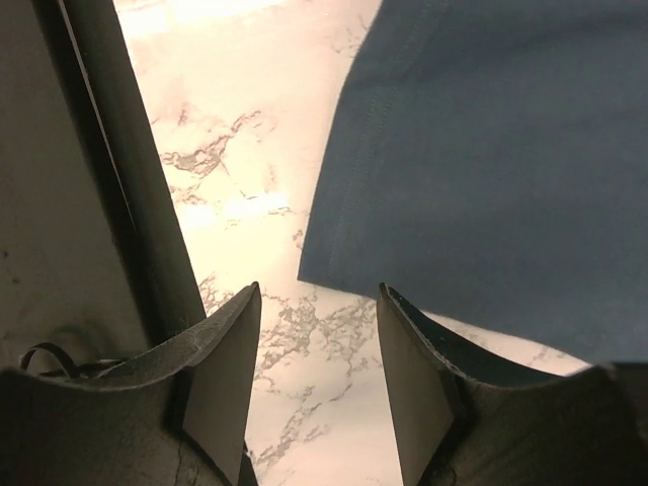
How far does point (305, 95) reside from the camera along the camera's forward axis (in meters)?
0.175

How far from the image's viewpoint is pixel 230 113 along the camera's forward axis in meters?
0.179

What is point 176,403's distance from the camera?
0.066m

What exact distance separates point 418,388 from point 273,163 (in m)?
0.127

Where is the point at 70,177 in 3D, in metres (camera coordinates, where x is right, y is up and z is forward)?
(-0.124, 0.032, 0.192)

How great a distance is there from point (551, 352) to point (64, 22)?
281 millimetres

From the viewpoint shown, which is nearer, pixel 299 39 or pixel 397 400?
pixel 397 400

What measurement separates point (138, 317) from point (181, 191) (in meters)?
0.076

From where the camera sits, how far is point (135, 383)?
0.067 m

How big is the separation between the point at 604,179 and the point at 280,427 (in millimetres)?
210

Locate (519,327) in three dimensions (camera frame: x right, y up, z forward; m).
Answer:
(0.100, -0.042, 0.200)

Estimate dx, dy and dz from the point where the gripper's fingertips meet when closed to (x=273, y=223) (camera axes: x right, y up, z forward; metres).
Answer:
(-0.022, 0.031, 0.044)

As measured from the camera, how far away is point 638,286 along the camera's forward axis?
0.620ft

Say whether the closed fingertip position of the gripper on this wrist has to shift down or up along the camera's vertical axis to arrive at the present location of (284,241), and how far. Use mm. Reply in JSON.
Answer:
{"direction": "up", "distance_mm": 22}

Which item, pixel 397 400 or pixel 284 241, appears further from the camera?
pixel 284 241

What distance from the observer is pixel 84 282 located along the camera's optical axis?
20.8 centimetres

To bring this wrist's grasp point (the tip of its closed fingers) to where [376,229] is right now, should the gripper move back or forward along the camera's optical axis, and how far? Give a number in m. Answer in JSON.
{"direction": "forward", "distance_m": 0.041}

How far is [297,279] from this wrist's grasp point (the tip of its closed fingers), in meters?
0.053

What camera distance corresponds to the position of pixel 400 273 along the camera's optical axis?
196mm

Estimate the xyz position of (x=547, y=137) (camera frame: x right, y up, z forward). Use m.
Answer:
(0.099, 0.047, 0.172)

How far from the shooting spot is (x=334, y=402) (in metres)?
0.221

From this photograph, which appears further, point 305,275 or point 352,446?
point 352,446

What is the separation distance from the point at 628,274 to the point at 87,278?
271 millimetres

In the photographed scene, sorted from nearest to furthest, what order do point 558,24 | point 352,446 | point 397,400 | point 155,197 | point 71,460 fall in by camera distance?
point 71,460, point 397,400, point 558,24, point 155,197, point 352,446

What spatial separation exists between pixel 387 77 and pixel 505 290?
11.6 centimetres

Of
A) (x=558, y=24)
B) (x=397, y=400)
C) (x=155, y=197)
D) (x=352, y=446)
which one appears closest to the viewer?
(x=397, y=400)

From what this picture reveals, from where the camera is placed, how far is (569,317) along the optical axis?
196 millimetres
